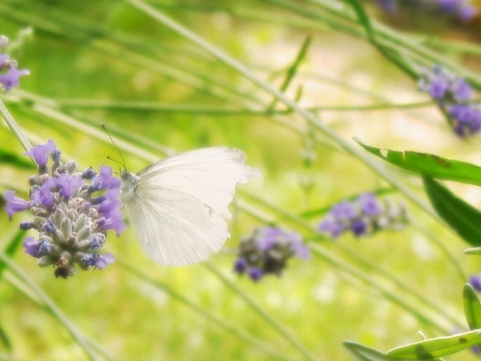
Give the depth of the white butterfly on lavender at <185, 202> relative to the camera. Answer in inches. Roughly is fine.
12
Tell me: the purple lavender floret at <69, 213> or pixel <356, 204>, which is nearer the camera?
purple lavender floret at <69, 213>
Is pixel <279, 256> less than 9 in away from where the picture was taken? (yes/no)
no
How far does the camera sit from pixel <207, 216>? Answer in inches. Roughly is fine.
11
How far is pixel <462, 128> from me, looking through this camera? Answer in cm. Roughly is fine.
35
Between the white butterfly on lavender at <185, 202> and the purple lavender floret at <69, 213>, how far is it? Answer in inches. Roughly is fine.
3
